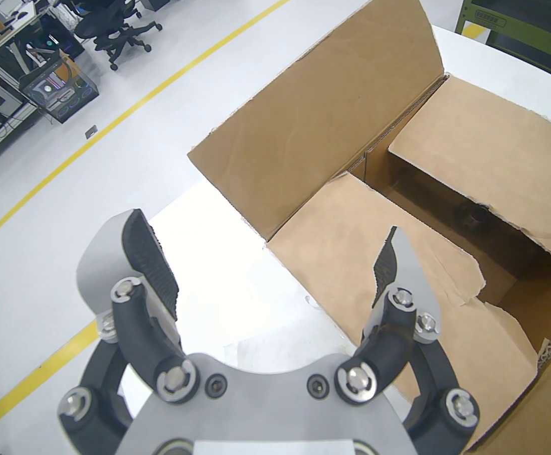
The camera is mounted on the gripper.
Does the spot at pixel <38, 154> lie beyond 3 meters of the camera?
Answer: no
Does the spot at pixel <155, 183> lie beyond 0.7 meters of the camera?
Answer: yes
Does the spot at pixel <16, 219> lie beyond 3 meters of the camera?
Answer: no
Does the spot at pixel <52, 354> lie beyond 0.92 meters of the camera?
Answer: yes
